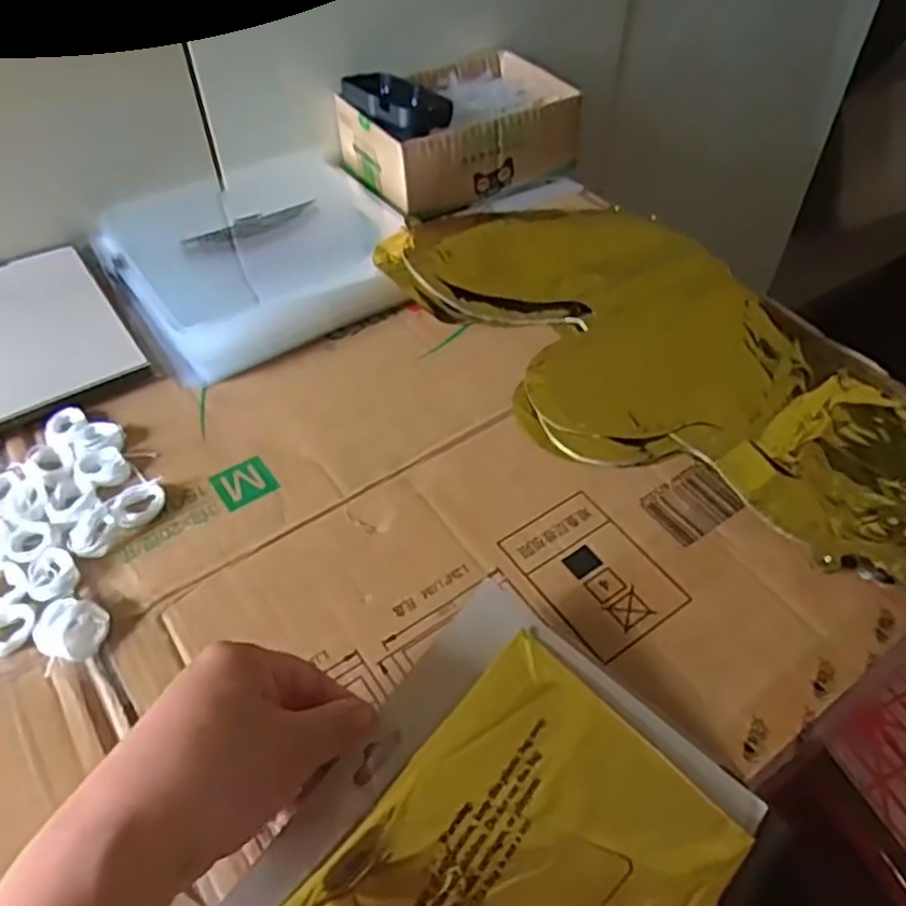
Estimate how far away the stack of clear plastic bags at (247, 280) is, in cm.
60.5
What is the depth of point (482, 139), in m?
0.641
